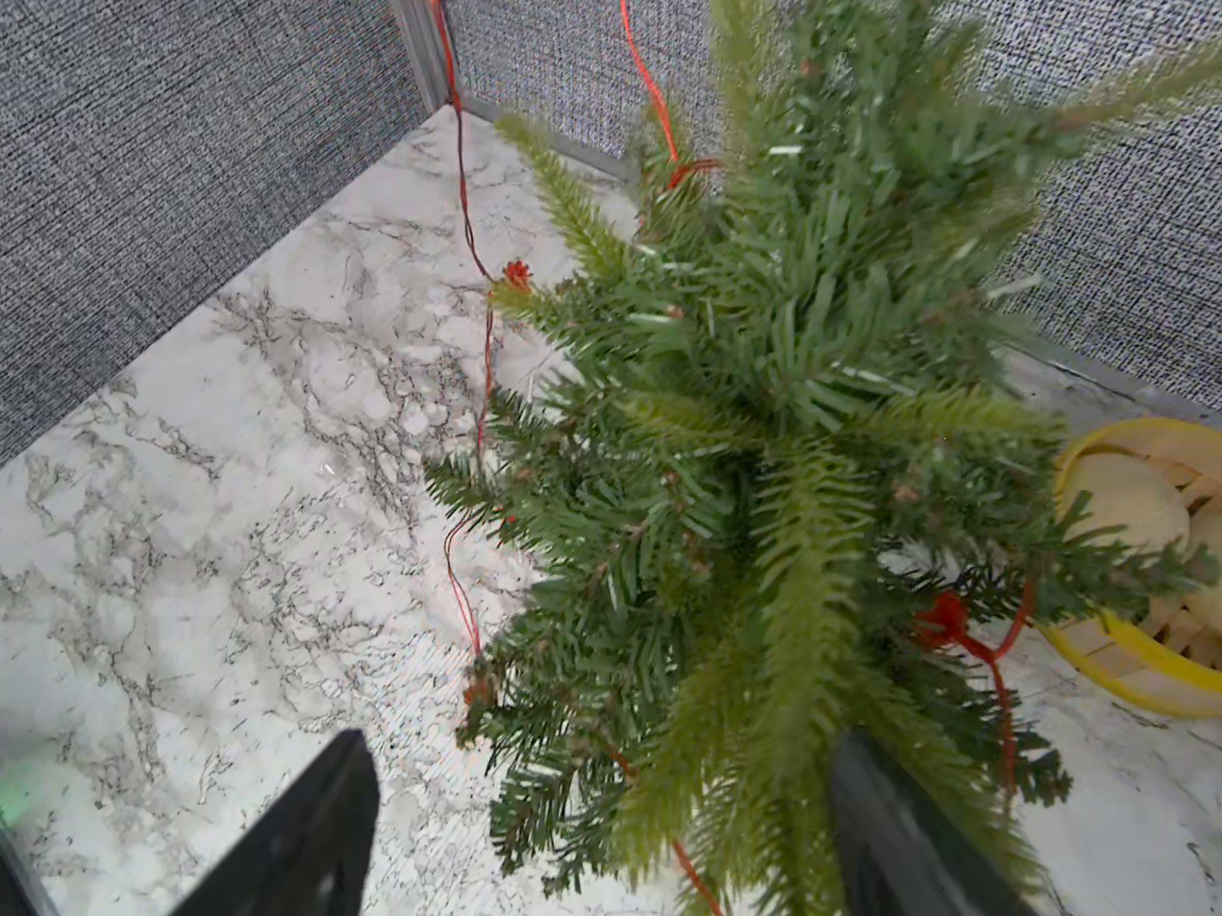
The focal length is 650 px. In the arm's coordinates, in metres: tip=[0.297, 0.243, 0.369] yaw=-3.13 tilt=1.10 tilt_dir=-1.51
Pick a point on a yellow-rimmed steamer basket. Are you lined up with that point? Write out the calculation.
Yellow-rimmed steamer basket: at (1159, 658)
Going straight down, the gripper lands at: (634, 836)
Gap right in the picture: about 0.287 m
Gap up in the picture: about 0.097 m
Picture right, in the arm's axes = (cos(yaw), sin(yaw)) = (cos(-3.13), sin(-3.13)) = (-1.000, -0.012)
Picture up, in the arm's axes = (-sin(yaw), cos(yaw)) = (0.012, -1.000)
Move = gap right * picture right + gap up * picture up = 0.287 * (-1.000, -0.012) + 0.097 * (0.012, -1.000) = (-0.286, -0.100) m
Goal = tip + move = (0.297, 0.243) + (-0.286, -0.100) = (0.011, 0.143) m
Distance to move = sqrt((-0.286)^2 + (-0.100)^2) = 0.303 m
Lined up (within 0.02 m)? 0.303 >= 0.02, so no
